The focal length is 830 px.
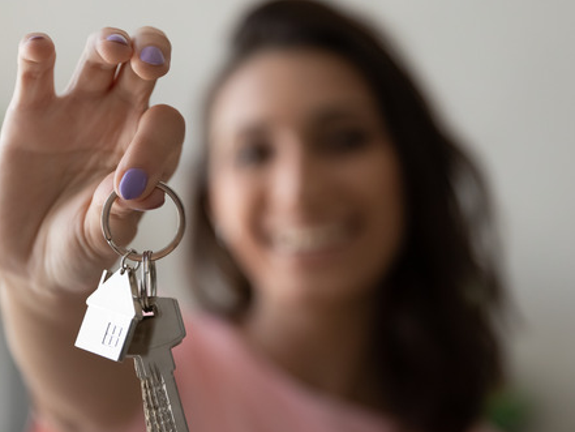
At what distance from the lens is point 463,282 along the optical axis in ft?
3.57

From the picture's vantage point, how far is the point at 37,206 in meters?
0.33

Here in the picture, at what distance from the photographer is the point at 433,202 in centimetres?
101

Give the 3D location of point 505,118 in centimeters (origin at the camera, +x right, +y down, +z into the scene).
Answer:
(55, -25, 210)

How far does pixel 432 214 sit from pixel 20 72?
0.77m

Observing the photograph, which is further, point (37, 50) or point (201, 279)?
point (201, 279)

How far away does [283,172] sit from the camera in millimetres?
850

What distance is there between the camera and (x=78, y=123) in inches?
12.5

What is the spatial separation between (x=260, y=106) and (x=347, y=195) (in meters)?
0.13

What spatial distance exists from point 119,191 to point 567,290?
1.98m

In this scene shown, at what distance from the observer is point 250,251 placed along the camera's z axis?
0.92m

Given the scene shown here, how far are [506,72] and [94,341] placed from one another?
1.97 m

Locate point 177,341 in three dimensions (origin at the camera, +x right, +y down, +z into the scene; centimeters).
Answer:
(-4, 4, 28)

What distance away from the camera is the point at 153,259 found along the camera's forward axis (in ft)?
0.94

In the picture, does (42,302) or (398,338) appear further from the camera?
(398,338)

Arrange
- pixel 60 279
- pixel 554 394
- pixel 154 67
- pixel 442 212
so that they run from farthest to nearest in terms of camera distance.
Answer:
pixel 554 394 > pixel 442 212 > pixel 60 279 > pixel 154 67

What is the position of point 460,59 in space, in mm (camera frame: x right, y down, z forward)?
(439, -396, 2121)

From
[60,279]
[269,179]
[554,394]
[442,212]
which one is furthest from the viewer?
[554,394]

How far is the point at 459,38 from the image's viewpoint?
6.96ft

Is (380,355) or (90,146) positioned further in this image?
(380,355)

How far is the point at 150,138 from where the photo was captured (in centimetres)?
28

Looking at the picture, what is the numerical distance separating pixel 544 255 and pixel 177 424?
1.94 metres
